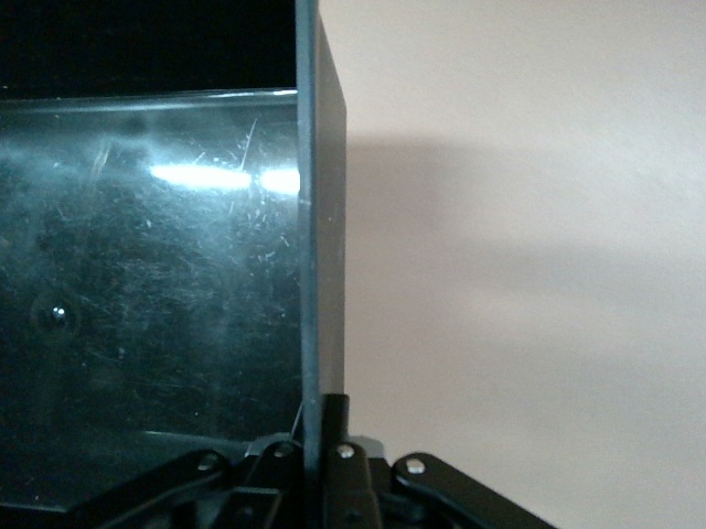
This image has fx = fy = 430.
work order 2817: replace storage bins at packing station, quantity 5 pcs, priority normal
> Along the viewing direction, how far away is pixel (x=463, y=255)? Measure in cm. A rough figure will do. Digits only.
31
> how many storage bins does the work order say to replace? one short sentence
the work order says to replace 5 pcs.
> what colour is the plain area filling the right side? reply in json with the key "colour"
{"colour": "off-white"}
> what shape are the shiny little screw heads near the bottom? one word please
round
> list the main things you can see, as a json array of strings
["scratched plastic bin", "gripper fingers", "plain background surface"]
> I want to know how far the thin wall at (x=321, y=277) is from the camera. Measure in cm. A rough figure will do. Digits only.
12
